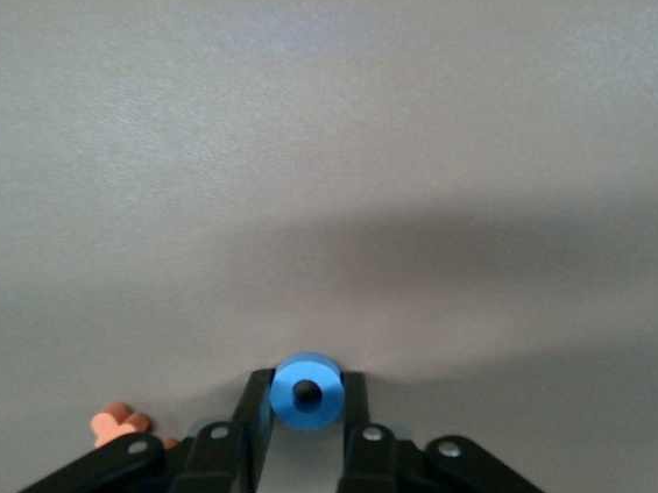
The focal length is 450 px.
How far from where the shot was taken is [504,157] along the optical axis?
144 millimetres

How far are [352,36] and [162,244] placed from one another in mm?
94

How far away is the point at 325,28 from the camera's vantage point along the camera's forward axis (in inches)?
5.61

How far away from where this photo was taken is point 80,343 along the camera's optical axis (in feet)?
0.533

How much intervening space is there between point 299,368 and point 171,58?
11.0 centimetres

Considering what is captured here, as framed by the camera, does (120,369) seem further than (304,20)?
Yes

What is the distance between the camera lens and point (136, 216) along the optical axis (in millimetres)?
155

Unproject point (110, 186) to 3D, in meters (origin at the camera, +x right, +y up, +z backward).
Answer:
(-0.074, 0.020, -0.154)

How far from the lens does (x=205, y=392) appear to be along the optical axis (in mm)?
162

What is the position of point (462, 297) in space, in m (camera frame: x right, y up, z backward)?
(0.045, -0.017, -0.151)

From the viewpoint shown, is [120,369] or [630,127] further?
[120,369]

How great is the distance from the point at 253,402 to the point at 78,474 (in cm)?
4.9

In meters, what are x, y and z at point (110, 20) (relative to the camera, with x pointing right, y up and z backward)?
(-0.072, 0.074, -0.147)

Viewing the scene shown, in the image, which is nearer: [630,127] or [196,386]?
[630,127]

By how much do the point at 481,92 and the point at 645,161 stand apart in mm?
58

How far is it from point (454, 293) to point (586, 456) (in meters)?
0.075

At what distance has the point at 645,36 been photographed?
0.136 meters

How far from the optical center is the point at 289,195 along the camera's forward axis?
150 millimetres

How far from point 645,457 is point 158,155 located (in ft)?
0.648

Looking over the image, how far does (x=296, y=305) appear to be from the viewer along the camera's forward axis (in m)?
0.155

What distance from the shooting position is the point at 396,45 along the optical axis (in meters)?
0.142
